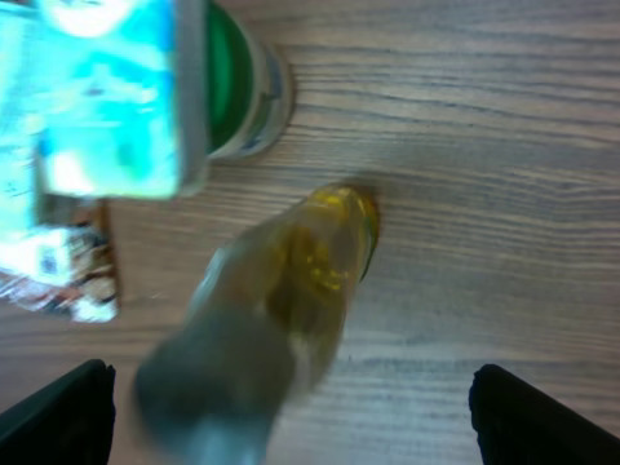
The depth of the spot at pixel <182, 217> minus the depth of the spot at pixel <32, 208> comes out to 0.035 metres.
The range from the camera to the spot at pixel <69, 315> is 0.271 metres.
The range from the camera to the spot at pixel <327, 131> is 0.226 metres.
The distance between the lens and the spot at pixel <495, 277> is 0.221 metres.
The vector from the spot at pixel <69, 315> to the spot at pixel <182, 217> has a length of 0.103 metres.
